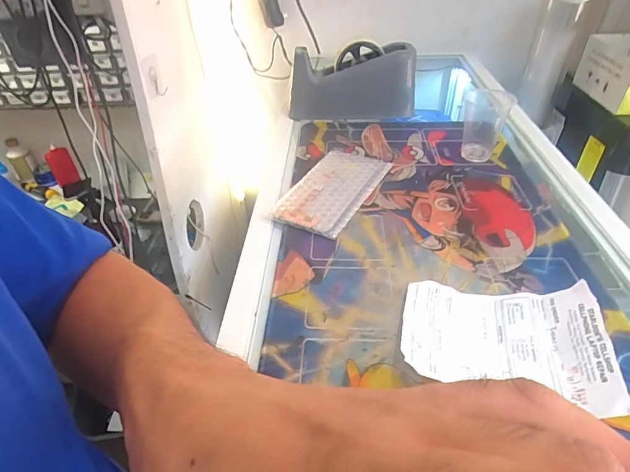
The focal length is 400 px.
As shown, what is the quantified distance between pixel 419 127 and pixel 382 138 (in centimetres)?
7.3

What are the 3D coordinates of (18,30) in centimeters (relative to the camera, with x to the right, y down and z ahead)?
(-45.5, -31.6, 61.7)

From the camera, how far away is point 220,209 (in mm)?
1031

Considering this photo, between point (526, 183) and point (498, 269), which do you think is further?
point (526, 183)

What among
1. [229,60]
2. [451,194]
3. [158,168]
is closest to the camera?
[451,194]

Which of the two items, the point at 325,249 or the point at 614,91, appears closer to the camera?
the point at 325,249

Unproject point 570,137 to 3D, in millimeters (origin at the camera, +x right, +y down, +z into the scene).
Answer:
(568, -219, 894)

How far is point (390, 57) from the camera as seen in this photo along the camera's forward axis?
62.7 centimetres

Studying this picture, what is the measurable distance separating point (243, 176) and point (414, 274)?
814mm

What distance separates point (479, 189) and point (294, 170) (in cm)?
23.4

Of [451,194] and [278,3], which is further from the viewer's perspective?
[278,3]

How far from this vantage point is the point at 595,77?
80.9 centimetres

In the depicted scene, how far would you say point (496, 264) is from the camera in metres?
0.390

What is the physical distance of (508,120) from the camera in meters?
0.646

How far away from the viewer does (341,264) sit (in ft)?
1.302

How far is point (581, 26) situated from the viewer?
0.792 metres

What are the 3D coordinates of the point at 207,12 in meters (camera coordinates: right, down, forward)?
(-0.243, -0.504, 0.904)

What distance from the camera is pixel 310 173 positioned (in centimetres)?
51.0

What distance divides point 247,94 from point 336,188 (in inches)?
24.59

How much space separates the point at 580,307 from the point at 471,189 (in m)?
0.214

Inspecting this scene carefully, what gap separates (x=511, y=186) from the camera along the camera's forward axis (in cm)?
49.7

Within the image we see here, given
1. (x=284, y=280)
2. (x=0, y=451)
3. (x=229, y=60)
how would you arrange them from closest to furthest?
1. (x=0, y=451)
2. (x=284, y=280)
3. (x=229, y=60)

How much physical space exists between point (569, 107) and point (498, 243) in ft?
2.156
